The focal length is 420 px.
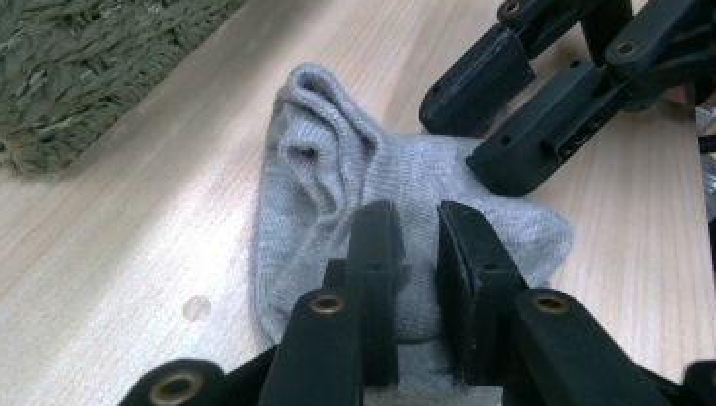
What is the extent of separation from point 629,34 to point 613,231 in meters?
0.070

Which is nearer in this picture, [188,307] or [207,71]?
[188,307]

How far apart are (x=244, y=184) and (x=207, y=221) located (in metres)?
0.016

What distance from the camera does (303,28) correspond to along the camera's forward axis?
16.5cm

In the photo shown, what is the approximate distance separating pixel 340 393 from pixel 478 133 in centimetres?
11.4

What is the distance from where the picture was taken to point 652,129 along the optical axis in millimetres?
181

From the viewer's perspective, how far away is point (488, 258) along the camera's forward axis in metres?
0.071

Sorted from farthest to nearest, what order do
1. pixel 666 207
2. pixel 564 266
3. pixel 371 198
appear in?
pixel 666 207 > pixel 564 266 > pixel 371 198

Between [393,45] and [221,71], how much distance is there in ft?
0.226

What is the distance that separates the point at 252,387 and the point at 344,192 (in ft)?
0.161

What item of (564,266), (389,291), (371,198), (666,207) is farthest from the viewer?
(666,207)

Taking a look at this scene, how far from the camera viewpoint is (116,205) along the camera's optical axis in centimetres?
11.3

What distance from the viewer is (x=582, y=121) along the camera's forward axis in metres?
0.107

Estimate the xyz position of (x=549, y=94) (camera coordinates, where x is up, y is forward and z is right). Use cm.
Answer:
(2.8, 10.8, 5.0)

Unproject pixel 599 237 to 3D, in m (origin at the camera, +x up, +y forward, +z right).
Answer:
(-0.012, 0.143, 0.084)

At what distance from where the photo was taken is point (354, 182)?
3.89 inches

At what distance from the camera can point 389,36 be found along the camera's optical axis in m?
0.174

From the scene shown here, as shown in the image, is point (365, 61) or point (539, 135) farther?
point (365, 61)

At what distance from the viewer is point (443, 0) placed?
196 millimetres

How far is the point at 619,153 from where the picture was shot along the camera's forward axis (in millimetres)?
168

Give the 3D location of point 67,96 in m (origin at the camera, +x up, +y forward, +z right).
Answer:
(0.026, 0.106, -0.071)

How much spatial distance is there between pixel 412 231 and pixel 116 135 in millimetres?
90

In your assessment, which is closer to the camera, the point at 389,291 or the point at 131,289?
the point at 389,291
